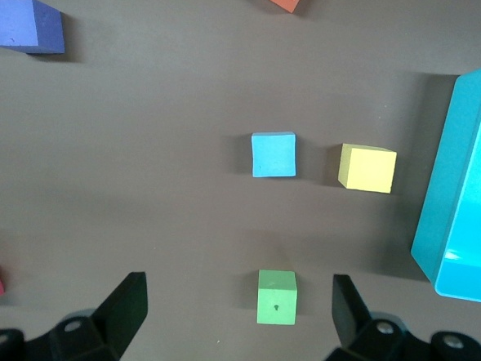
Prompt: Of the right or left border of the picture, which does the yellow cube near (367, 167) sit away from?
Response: Left.

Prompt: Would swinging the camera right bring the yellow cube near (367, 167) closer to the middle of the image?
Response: Yes.

